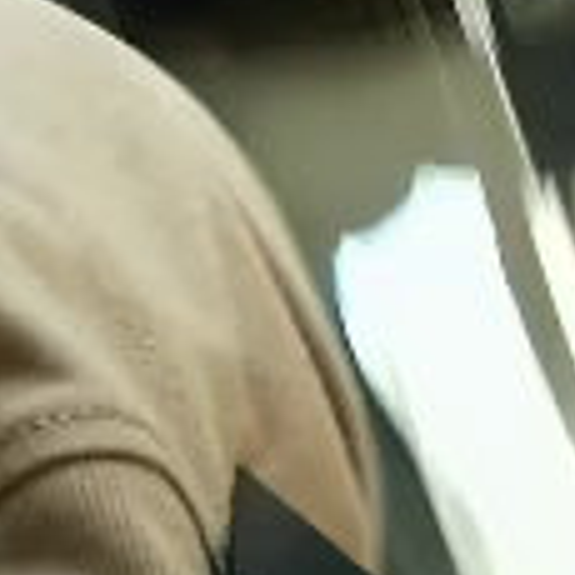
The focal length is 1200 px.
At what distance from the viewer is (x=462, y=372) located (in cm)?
78.8

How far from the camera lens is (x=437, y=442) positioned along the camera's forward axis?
758mm

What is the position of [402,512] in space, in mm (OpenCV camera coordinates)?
(70, 138, 740)

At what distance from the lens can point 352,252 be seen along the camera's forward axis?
30.42 inches

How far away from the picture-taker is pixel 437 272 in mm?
831

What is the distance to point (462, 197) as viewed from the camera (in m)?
0.880

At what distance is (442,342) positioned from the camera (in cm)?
79.1

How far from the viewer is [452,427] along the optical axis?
765 millimetres

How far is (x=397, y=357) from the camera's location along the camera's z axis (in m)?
0.770

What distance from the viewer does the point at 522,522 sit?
78.7 centimetres
